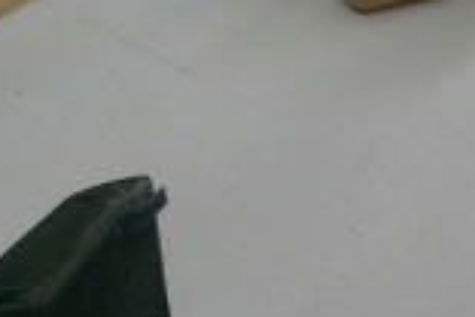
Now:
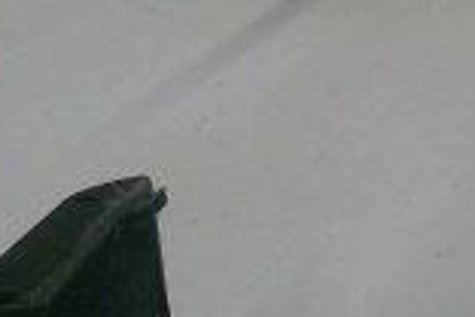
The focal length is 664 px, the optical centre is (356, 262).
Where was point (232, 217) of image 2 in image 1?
[257, 286]
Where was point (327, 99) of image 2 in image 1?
[353, 167]
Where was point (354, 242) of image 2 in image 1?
out of view
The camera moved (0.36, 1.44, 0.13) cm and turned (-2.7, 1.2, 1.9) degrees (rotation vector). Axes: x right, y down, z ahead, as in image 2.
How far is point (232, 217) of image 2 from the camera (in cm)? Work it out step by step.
Same point in image 1: (257, 286)
Lens distortion: small
With the camera's turn undone = (257, 286) rotated by (2.7, -1.2, -1.9) degrees = (243, 258)
Parallax in y = 258 − 217 = 41 px
Pixels from centre = 258 − 262 = -4 px
Depth = (focal length × move down − pixels from centre × move ahead) ÷ parallax = (664 × 1.44 − (-4) × 0.13) ÷ 41 = (956.16 − (-0.52)) ÷ 41 = 956.68 ÷ 41 = 23.3 cm
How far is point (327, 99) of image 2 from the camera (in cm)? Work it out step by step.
Same point in image 1: (353, 167)
Lens distortion: small
With the camera's turn undone = (353, 167) rotated by (2.7, -1.2, -1.9) degrees = (335, 135)
Parallax in y = 135 − 99 = 36 px
Pixels from centre = 135 − 262 = -127 px
Depth = (focal length × move down − pixels from centre × move ahead) ÷ parallax = (664 × 1.44 − (-127) × 0.13) ÷ 36 = (956.16 − (-16.51)) ÷ 36 = 972.67 ÷ 36 = 27.0 cm
